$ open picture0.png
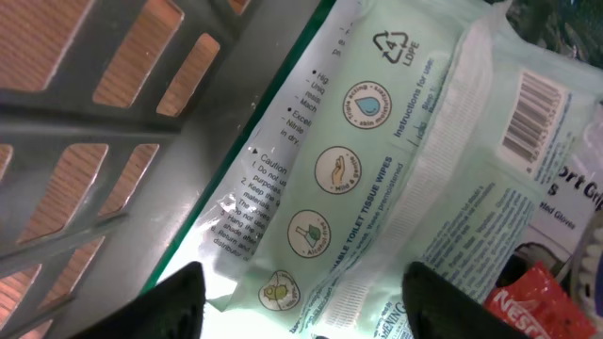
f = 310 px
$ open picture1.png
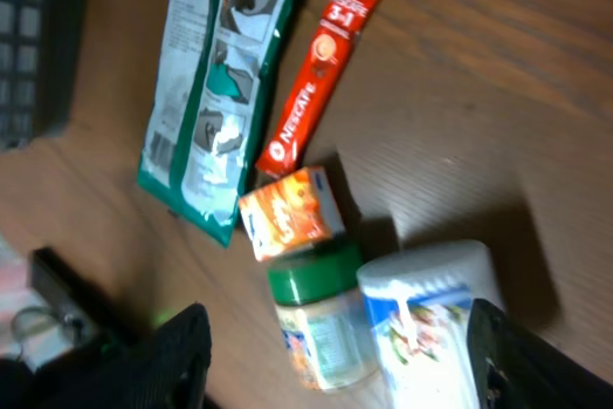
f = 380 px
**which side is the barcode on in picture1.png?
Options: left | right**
left

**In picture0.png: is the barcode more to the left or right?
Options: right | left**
right

